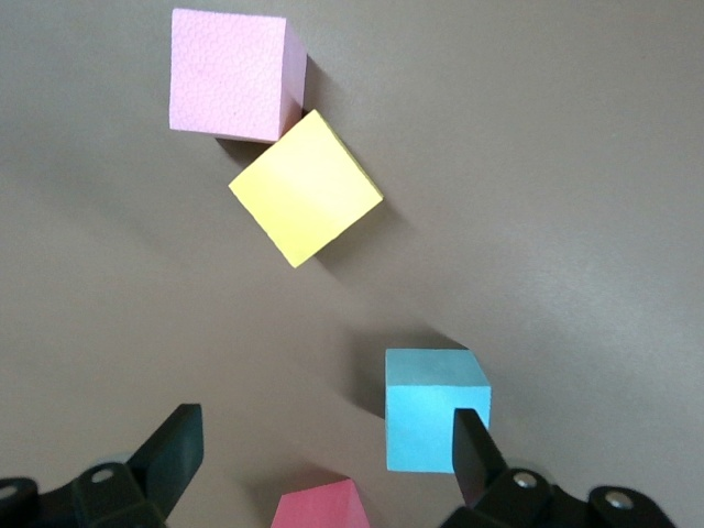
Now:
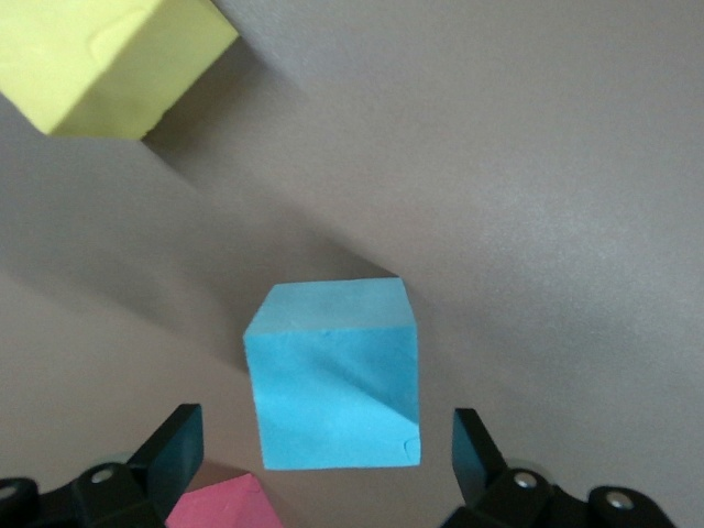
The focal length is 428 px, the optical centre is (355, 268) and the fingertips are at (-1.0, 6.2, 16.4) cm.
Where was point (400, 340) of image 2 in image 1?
[480, 394]
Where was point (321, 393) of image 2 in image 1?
[428, 423]
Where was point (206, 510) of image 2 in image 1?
[322, 504]
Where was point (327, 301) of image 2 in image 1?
[428, 365]
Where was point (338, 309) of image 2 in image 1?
[438, 372]
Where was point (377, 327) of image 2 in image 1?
[466, 386]
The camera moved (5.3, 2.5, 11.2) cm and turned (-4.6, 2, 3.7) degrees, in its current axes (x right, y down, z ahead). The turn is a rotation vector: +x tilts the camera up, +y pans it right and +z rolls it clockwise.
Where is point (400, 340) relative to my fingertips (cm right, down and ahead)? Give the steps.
Same point in image 1: (480, 394)
Lens distortion: small
Corrected for the turn = (480, 394) rotated by (4.6, -2, -3.7) degrees = (468, 349)
Disparity in x = 468 - 400 = 68 px
Pixels from centre = 468 - 355 = 113 px
Depth = (focal length · move right - pixels from centre · move ahead) / disparity = (428 · 5.3 - 113 · 11.2) / 68 = (2268.4 - 1265.6) / 68 = 1002.8 / 68 = 14.7 cm
Right of the camera = (x - centre x) · depth / focal length = (400 - 355) · 14.7 / 428 = 1.5 cm
Down from the camera = (y - centre y) · depth / focal length = (340 - 268) · 14.7 / 428 = 2.5 cm
Offset = (right, down, depth) - fingertips = (1.5, 2.5, 14.7) - (-1.0, 6.2, 16.4) = (2.5, -3.7, -1.7) cm
Between the fingers? no
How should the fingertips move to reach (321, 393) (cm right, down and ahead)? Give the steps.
Same point in image 1: (428, 423)
Lens distortion: small
Corrected for the turn = (428, 423) rotated by (4.6, -2, -3.7) degrees = (420, 380)
Disparity in x = 420 - 321 = 99 px
Pixels from centre = 420 - 355 = 65 px
Depth = (focal length · move right - pixels from centre · move ahead) / disparity = (428 · 5.3 - 65 · 11.2) / 99 = (2268.4 - 728) / 99 = 1540.4 / 99 = 15.6 cm
Right of the camera = (x - centre x) · depth / focal length = (321 - 355) · 15.6 / 428 = -1.2 cm
Down from the camera = (y - centre y) · depth / focal length = (393 - 268) · 15.6 / 428 = 4.6 cm
Offset = (right, down, depth) - fingertips = (-1.2, 4.6, 15.6) - (-1.0, 6.2, 16.4) = (-0.2, -1.6, -0.8) cm
Between the fingers? maybe
